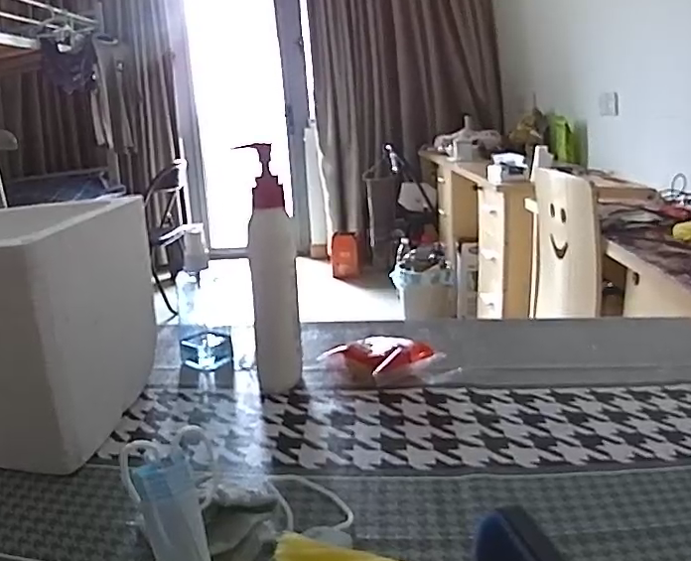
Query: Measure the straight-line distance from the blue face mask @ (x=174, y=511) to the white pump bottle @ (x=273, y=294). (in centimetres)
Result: Approximately 26.6 centimetres
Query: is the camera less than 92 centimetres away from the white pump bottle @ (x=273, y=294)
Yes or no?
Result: Yes
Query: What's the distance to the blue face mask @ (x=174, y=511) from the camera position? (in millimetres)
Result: Approximately 222 millimetres
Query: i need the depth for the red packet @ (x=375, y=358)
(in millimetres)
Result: Approximately 511 millimetres
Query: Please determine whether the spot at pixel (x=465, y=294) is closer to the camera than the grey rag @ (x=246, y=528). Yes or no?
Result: No
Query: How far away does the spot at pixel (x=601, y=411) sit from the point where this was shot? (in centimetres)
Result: Approximately 45.0 centimetres
